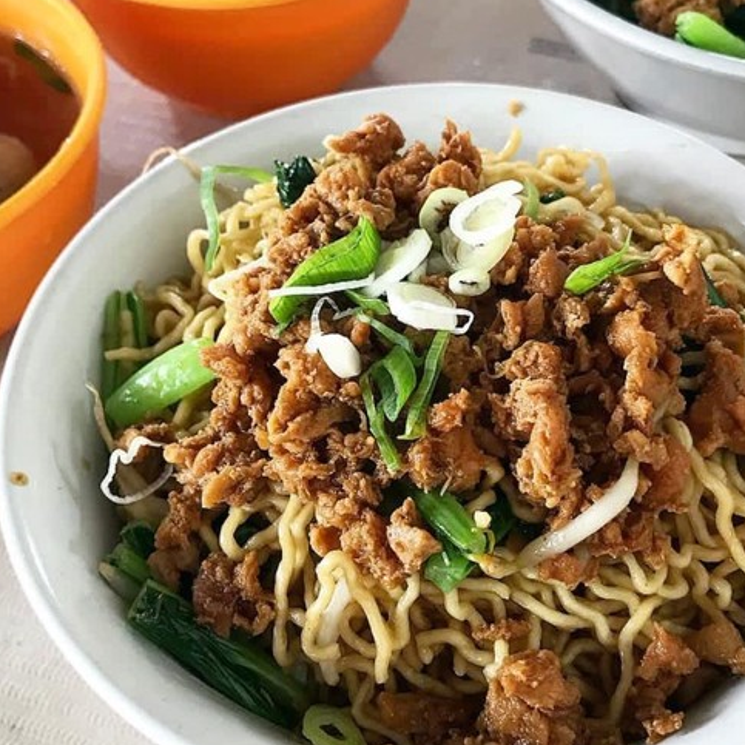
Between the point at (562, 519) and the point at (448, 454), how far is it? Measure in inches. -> approx 1.0 in
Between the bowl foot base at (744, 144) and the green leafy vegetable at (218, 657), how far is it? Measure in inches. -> approx 8.1 in
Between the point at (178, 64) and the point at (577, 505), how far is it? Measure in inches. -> approx 7.0 in
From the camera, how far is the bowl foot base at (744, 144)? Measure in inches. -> Close to 17.7 in.
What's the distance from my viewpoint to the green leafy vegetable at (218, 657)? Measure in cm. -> 33.7 cm from the camera.
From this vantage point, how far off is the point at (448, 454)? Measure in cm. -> Approximately 32.4 cm.
